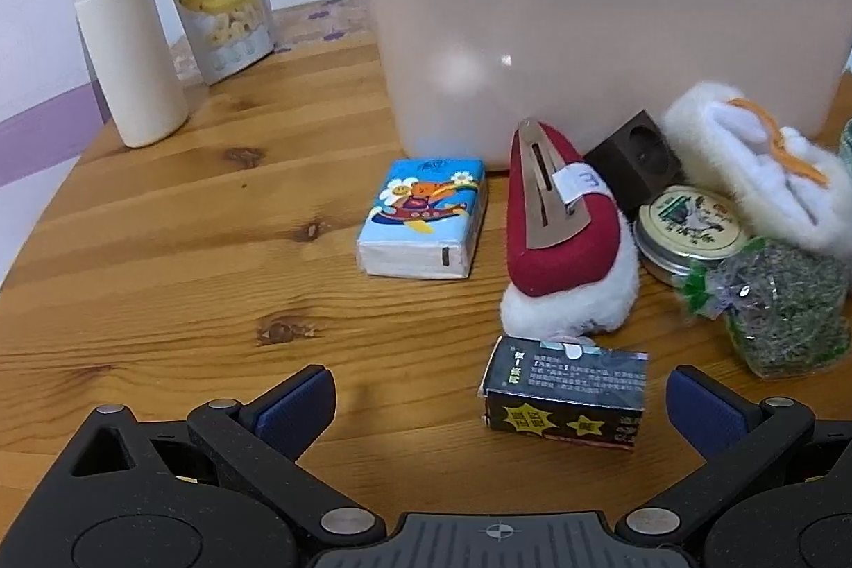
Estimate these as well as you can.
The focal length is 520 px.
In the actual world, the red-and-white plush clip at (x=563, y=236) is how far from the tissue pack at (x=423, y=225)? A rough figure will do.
7 cm
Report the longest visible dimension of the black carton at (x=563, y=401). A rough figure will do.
5 cm
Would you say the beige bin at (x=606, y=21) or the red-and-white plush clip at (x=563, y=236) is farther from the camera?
the beige bin
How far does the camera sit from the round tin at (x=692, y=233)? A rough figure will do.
21 cm
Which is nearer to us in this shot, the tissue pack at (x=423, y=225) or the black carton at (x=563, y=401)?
the black carton
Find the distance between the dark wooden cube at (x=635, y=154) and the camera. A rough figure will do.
22 cm
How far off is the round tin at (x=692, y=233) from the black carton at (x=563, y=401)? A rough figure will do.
10 cm
